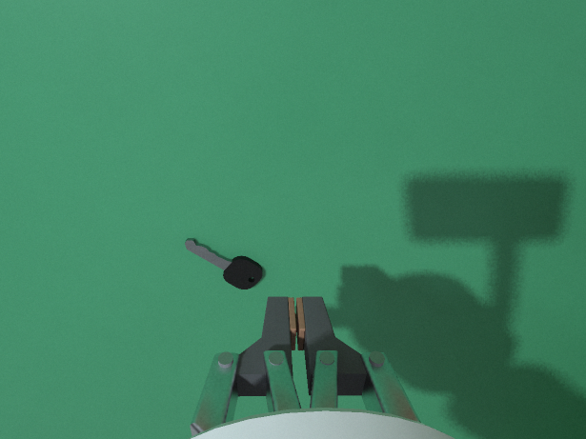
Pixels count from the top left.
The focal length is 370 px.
**Is the point at (381, 274) farther from the camera than the point at (313, 82), or is it the other way around?**
point at (381, 274)

**I need the actual distance from the key at (231, 268) to the point at (534, 107), not the on-screen one. Give it in m. Number only.**
0.176

**Kindly provide the distance between the point at (381, 274) and the point at (286, 159). Give it in m. Number only.**
0.098

**Next: depth of the point at (108, 348) minus depth of the point at (519, 32). Give it in m. Number only.**
0.092

**Distance of the point at (286, 159) from the lens? Give it in m. Number only.**
0.187

**The point at (489, 132) or the key at (231, 268): which one is farther away from the camera?**
key at (231, 268)

